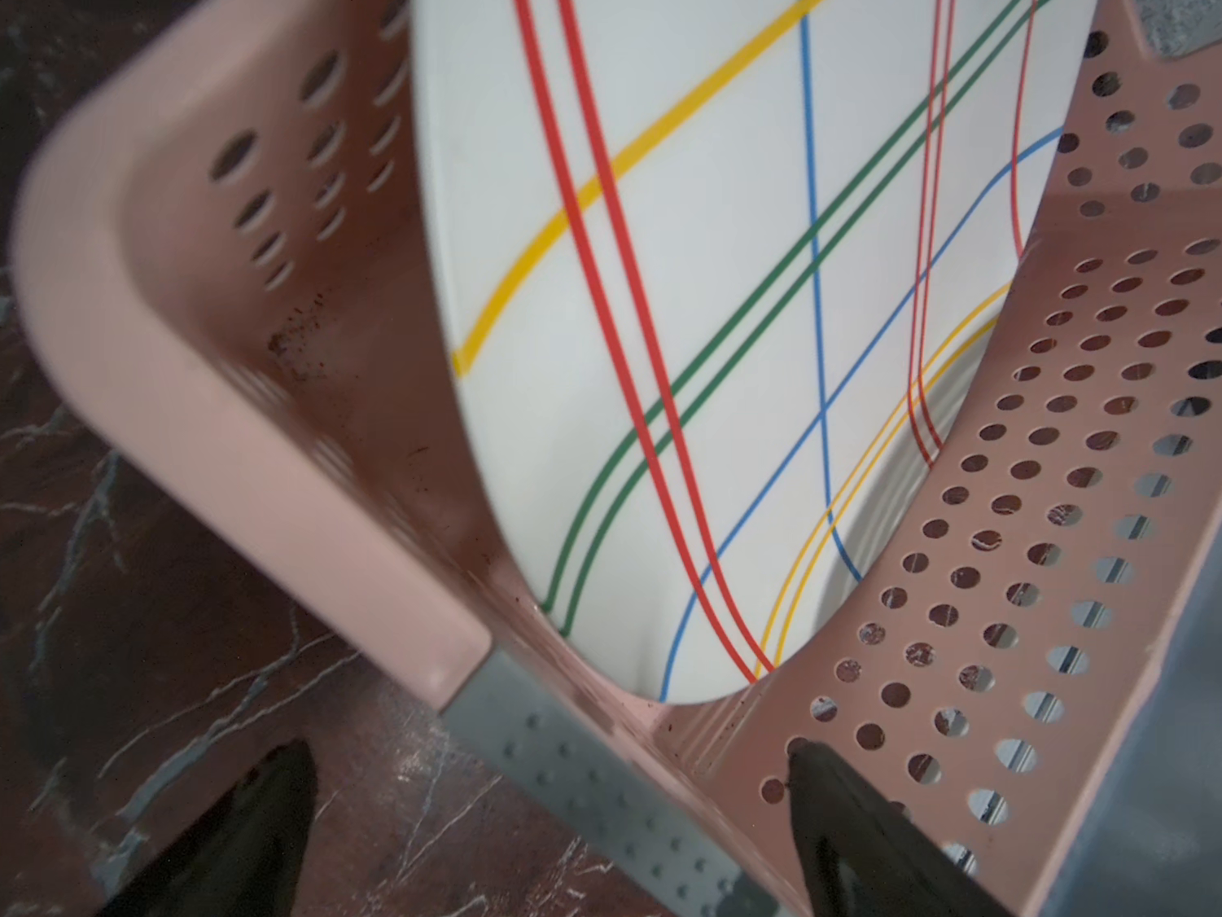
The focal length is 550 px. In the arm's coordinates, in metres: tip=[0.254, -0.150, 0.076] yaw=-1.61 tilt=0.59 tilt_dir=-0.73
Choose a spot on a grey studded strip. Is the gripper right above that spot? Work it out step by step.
Grey studded strip: pixel (613, 799)
Spot straight below the gripper: (548, 766)
Error right in the image ≈ 0.001 m
Error up in the image ≈ 0.006 m (measured in the arm's xy plane; from this camera angle, the point appears below the landing spot)
Image right, in the arm's axes = (cos(yaw), sin(yaw)) = (cos(-1.61), sin(-1.61)) = (-0.039, -0.999)
Image up, in the arm's axes = (-sin(yaw), cos(yaw)) = (0.999, -0.039)
Move = error right × image right + error up × image up = 0.001 × (-0.039, -0.999) + 0.006 × (0.999, -0.039) = (0.006, -0.001) m
Target = tip + move = (0.254, -0.150) + (0.006, -0.001) = (0.260, -0.151) m
Length of the move = √(0.006² + (-0.001)²) = 0.006 m
Lined up (within 0.02 m)? 0.006 < 0.02, so yes
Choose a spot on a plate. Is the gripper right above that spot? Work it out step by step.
Plate: pixel (698, 309)
Spot straight below the gripper: (548, 766)
Error right in the image ≈ 0.027 m
Error up in the image ≈ 0.074 m
Image right, in the arm's axes = (cos(yaw), sin(yaw)) = (cos(-1.61), sin(-1.61)) = (-0.039, -0.999)
Image up, in the arm's axes = (-sin(yaw), cos(yaw)) = (0.999, -0.039)
Move = error right × image right + error up × image up = 0.027 × (-0.039, -0.999) + 0.074 × (0.999, -0.039) = (0.073, -0.030) m
Target = tip + move = (0.254, -0.150) + (0.073, -0.030) = (0.327, -0.180) m
Length of the move = √(0.073² + (-0.030)²) = 0.079 m
Lined up (within 0.02 m)? 0.079 ≥ 0.02, so no
